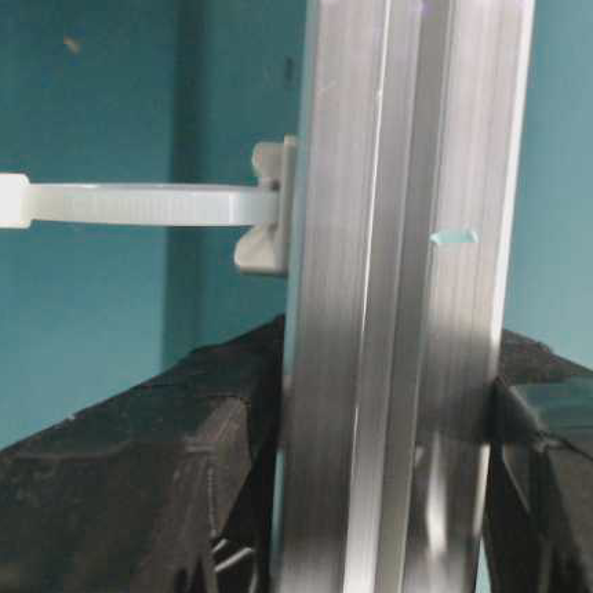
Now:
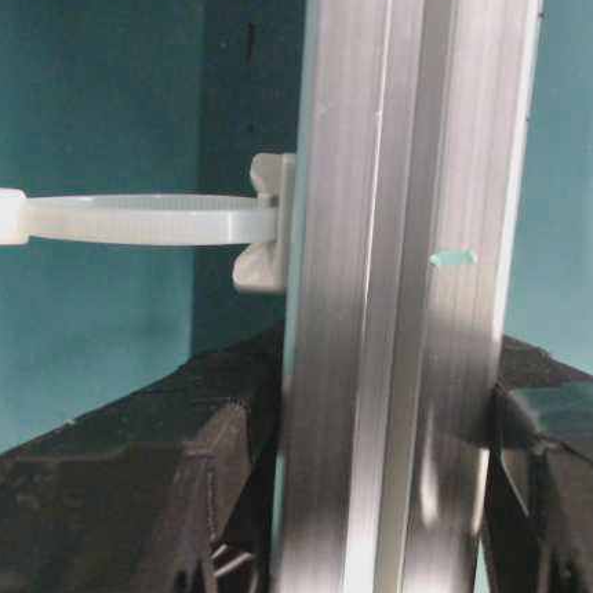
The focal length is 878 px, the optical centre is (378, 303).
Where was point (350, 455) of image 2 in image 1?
moved
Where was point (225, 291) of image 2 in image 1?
hidden
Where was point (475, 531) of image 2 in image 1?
moved
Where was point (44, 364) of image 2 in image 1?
[111, 274]
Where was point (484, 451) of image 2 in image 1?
moved
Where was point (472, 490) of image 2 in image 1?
moved
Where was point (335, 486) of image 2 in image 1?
moved
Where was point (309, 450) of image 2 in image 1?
moved
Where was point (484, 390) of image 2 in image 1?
moved
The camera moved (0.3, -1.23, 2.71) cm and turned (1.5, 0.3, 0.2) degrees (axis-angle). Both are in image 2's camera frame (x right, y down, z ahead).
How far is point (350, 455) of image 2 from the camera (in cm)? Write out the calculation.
In image 1: it moved, so can't triangulate
Depth by eye ≈ 11.4 cm
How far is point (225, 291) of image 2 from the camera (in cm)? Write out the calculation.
In image 1: hidden, so can't triangulate
Depth by eye ≈ 16.2 cm
